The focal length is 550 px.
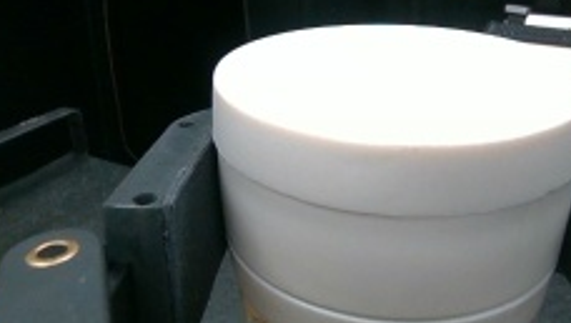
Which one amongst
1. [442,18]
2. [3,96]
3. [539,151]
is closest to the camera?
[539,151]

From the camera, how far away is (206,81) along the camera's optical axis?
129.0 cm

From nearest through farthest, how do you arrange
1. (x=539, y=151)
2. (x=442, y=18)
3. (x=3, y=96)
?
(x=539, y=151)
(x=3, y=96)
(x=442, y=18)

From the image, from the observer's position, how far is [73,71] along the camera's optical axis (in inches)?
51.87

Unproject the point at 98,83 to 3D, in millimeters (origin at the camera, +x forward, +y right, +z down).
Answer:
(1347, -446, -190)

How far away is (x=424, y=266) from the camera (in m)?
0.07

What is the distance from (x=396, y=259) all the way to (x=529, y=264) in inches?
0.78

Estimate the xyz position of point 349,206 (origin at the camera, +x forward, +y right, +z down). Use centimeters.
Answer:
(6.5, 0.8, 0.5)

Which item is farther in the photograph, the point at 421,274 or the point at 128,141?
the point at 128,141

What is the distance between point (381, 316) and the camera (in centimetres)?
7.2

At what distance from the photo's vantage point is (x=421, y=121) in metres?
0.07

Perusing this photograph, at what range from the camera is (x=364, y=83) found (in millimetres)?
77

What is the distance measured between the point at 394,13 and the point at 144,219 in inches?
75.94

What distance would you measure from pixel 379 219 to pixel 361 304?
0.043 feet

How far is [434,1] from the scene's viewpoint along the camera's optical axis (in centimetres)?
177.5

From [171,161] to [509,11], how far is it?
1.63 meters

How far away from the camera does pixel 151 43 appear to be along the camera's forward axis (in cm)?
129.6

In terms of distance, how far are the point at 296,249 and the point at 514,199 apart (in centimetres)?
2.8

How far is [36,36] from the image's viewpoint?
1.21m

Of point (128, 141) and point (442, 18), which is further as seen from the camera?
point (442, 18)

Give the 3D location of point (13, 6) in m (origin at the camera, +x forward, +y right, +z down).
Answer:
(1.144, -0.555, -0.321)

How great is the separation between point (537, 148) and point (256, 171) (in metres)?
0.04

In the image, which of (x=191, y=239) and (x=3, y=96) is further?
(x=3, y=96)
